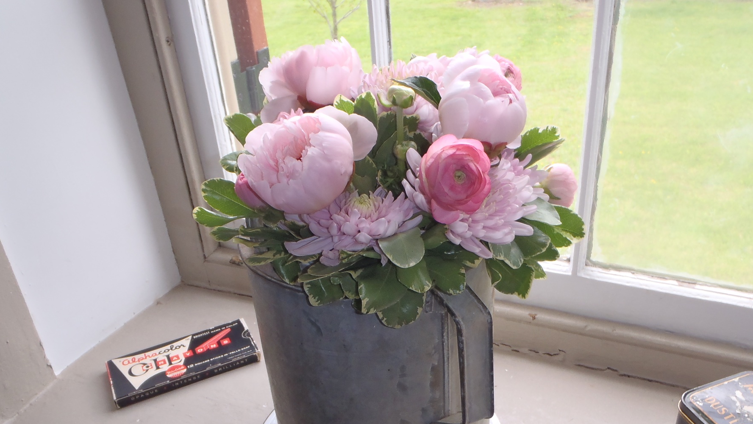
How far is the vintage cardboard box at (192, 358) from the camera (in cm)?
69.3
